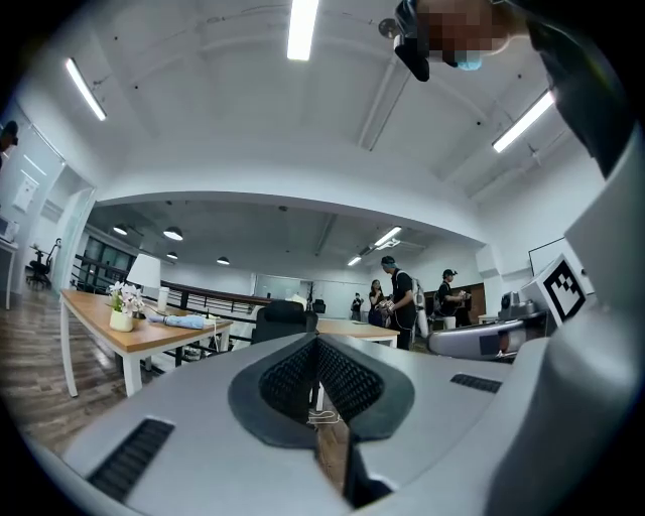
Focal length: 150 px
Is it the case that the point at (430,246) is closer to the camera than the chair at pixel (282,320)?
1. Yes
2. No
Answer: 2.
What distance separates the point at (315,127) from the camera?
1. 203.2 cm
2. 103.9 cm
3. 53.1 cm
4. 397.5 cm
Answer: 1.
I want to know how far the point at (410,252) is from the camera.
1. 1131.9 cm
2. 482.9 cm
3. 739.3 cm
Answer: 2.
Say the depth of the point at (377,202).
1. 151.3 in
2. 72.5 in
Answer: 2.
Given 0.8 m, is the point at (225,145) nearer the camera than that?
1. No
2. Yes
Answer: 1.
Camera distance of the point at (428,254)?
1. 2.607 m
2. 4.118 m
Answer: 2.
